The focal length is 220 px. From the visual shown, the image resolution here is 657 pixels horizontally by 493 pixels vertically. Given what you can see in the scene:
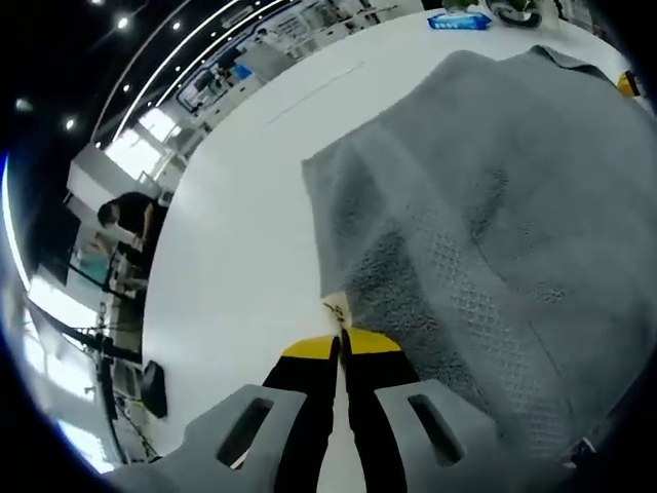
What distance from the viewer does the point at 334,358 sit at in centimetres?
8.2

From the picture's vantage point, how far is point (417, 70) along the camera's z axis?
0.765 ft

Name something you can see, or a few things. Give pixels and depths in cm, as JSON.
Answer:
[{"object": "grey towel", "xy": [482, 236], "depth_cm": 10.2}, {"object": "white table", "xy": [236, 226], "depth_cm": 24.5}]

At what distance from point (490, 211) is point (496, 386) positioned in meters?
0.097

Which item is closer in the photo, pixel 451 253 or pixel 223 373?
pixel 451 253

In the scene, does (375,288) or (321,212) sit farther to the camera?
(321,212)

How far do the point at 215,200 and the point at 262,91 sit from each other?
0.627 meters

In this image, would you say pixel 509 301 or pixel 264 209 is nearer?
pixel 509 301

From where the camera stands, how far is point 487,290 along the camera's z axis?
0.291 feet

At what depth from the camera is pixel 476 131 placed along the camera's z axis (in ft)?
0.418

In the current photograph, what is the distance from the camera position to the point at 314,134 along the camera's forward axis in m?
0.257

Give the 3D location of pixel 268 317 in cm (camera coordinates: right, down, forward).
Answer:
(-5.4, 6.2, 15.9)

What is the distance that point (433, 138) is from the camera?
151 mm

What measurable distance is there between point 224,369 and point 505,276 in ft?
0.745

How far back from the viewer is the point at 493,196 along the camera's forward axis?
0.105 meters

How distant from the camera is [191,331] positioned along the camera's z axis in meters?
0.206

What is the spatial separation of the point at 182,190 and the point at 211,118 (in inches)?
84.74

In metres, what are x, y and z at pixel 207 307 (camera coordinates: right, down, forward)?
(-0.145, 0.076, 0.207)
